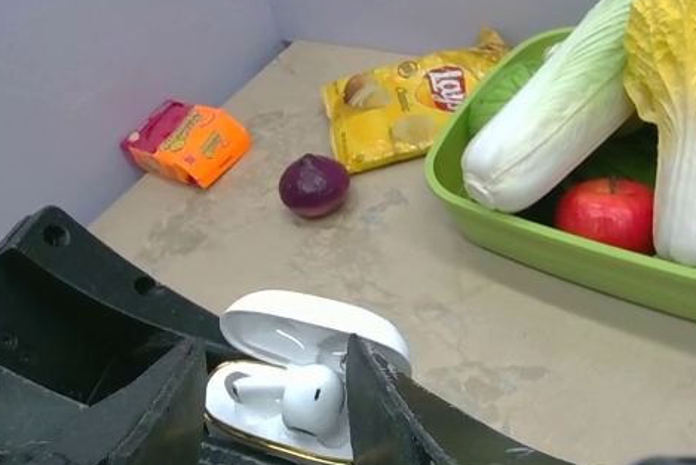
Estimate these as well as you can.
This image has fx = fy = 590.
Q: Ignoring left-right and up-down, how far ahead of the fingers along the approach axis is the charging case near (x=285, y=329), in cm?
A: Around 0.7 centimetres.
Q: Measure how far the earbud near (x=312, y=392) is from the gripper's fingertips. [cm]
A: Around 1.5 centimetres.
